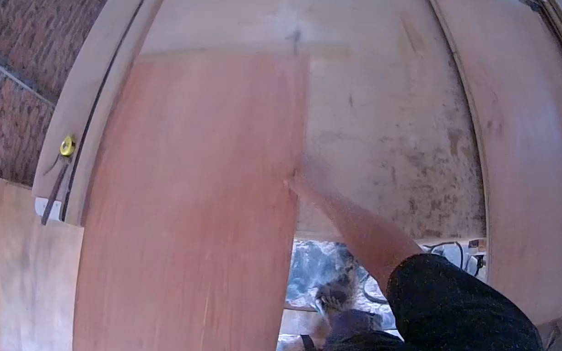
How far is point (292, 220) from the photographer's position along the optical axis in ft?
2.200

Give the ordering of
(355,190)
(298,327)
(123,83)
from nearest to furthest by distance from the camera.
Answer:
(355,190) → (123,83) → (298,327)

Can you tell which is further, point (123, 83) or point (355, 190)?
point (123, 83)

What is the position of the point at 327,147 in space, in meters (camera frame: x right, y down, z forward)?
(0.122, -0.072, 0.727)

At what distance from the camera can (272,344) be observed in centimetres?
58.1

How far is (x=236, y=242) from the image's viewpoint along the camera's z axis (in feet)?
2.197

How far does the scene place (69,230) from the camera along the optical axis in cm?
143.7

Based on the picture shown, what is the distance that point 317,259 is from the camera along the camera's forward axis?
4.604 ft

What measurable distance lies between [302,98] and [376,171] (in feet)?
0.938

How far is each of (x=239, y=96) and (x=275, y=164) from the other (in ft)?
0.799

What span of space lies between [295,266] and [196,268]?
2.726 feet

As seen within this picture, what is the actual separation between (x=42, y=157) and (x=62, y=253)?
895 millimetres

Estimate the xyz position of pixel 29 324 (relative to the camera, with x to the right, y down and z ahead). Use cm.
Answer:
(-153.4, 96.6, 103.9)

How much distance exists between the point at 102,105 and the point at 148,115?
0.227m

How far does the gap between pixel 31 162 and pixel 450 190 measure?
2375mm

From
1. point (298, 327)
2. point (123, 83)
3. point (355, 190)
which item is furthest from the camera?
point (298, 327)

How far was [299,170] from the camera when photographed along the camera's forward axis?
0.712 meters

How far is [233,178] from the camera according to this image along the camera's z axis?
72.7 cm

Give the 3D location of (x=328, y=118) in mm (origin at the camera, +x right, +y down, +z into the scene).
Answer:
(132, -154, 752)

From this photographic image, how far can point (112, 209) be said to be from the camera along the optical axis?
0.732 metres

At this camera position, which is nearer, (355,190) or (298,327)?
(355,190)

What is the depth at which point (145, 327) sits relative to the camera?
61.1 cm
